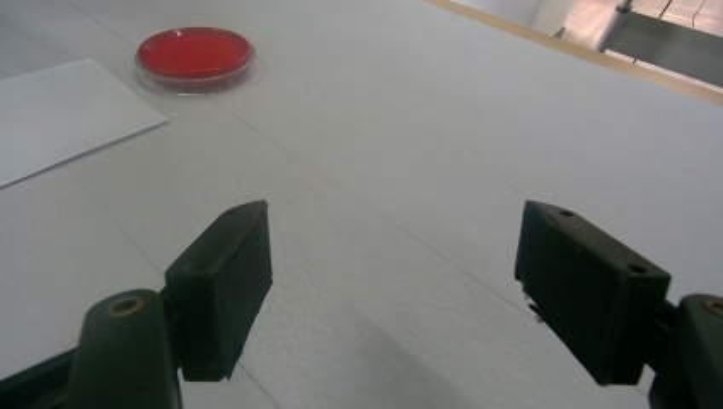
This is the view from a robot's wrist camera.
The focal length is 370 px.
What is the depth value of point (70, 172) in mm? Approx. 185 mm
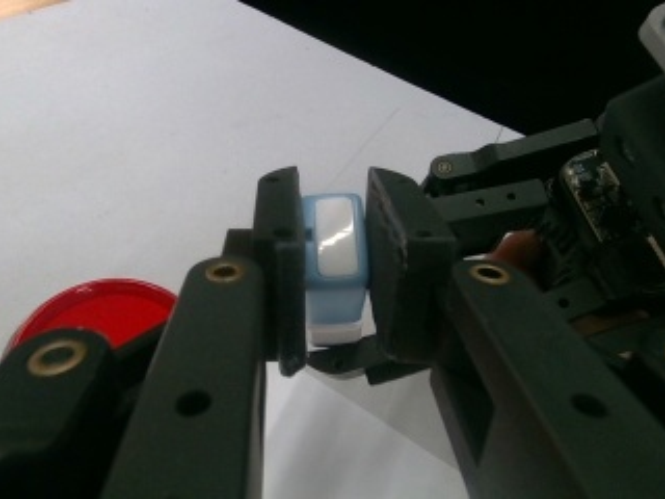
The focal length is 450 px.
What is the depth value of point (88, 148) in mm? Approx. 273 mm
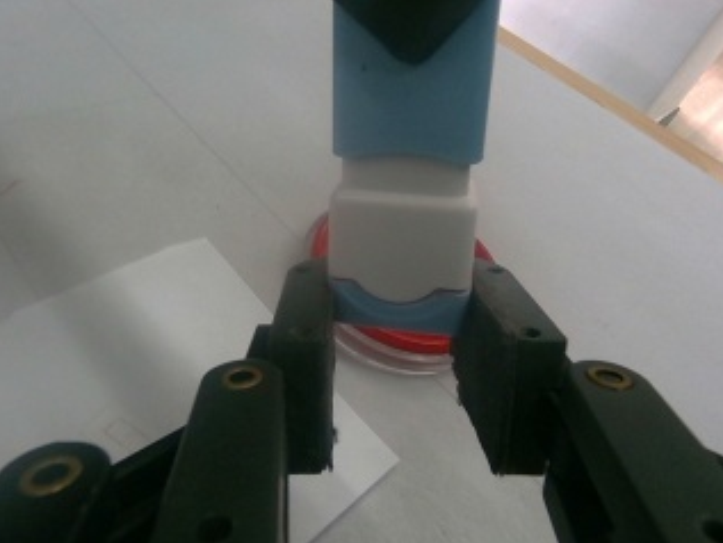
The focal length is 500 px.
What is the depth value of point (377, 302) in mm? Approx. 93 mm
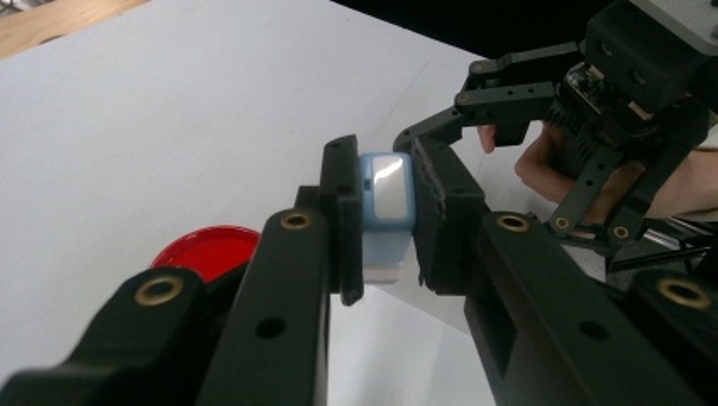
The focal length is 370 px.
What is the depth value of point (459, 132) in mm? Approx. 203 mm
